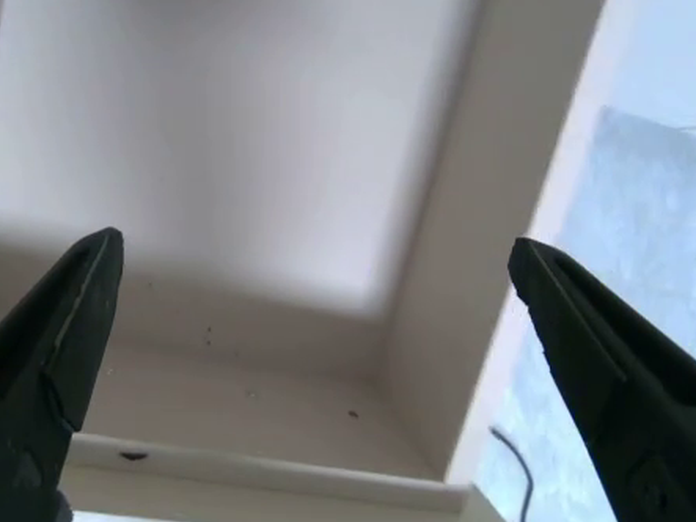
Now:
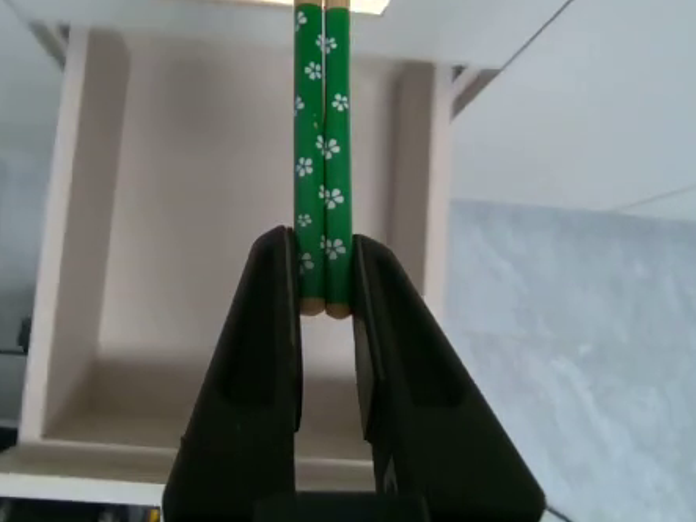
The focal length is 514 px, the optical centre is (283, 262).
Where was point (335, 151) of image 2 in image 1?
moved
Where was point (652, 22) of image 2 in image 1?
out of view
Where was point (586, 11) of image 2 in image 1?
out of view
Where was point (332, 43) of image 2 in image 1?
out of view
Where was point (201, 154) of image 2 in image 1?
out of view
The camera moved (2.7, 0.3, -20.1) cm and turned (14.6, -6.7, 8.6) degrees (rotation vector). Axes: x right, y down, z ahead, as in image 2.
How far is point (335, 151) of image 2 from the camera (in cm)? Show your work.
Same point in image 1: it moved, so can't triangulate
Depth by eye ~ 15.4 cm
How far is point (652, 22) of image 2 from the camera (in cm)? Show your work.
Same point in image 1: out of view, so can't triangulate
Depth by eye ~ 31.9 cm
